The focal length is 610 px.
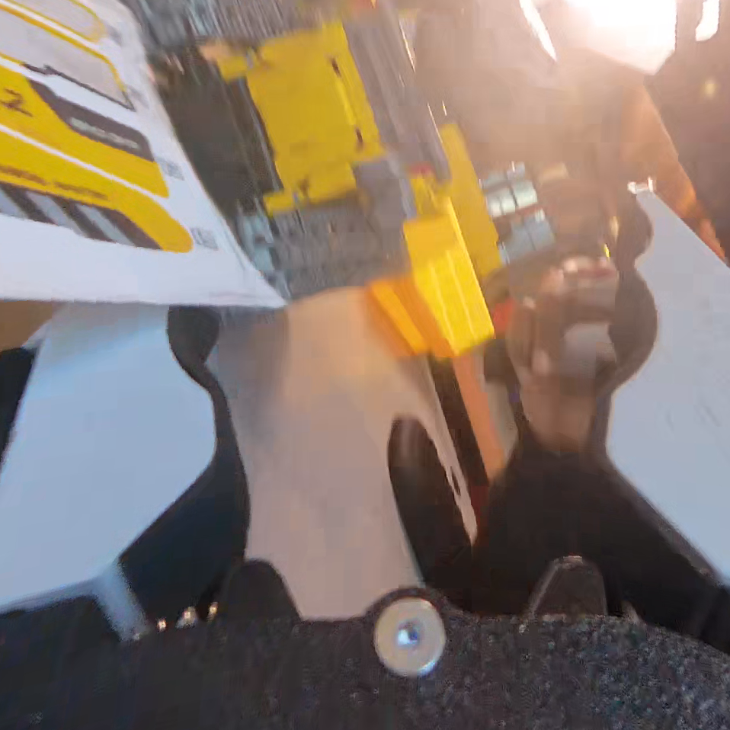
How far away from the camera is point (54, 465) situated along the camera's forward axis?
0.078 m

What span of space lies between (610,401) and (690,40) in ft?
2.514

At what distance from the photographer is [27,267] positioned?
0.261ft

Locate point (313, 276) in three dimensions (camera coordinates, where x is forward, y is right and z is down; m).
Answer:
(0.238, -0.019, -0.037)

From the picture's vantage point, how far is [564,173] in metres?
4.137

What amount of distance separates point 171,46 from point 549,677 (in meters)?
0.204

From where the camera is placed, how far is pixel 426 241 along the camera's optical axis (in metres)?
0.551

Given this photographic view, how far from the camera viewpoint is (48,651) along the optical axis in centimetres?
6.4

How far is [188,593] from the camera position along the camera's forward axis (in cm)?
7.6

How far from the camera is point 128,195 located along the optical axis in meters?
0.106

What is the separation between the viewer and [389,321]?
2.192ft

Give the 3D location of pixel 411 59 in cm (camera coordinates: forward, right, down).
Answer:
(22.1, 1.8, -12.1)

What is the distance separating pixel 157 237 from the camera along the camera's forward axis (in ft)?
0.347

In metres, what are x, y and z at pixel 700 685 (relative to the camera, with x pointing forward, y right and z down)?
(0.053, 0.027, 0.025)
